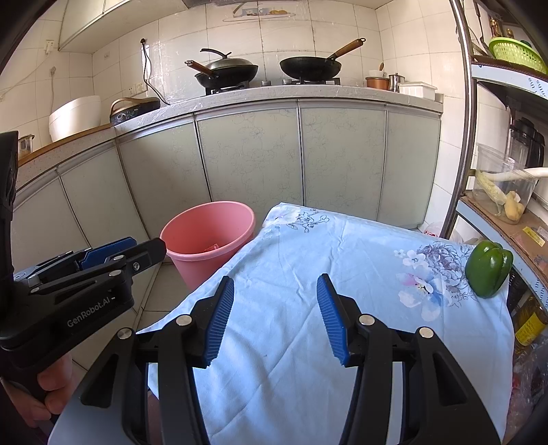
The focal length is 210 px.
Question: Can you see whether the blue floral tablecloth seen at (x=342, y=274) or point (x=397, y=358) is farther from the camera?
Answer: blue floral tablecloth seen at (x=342, y=274)

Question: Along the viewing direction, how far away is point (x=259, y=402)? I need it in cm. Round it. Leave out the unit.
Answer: 16

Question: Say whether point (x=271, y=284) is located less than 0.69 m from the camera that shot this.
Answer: yes

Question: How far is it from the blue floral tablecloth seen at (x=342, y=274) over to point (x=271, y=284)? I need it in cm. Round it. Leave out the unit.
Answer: 11

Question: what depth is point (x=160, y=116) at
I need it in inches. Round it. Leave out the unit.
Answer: 25

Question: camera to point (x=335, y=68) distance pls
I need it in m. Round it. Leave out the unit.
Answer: 0.77

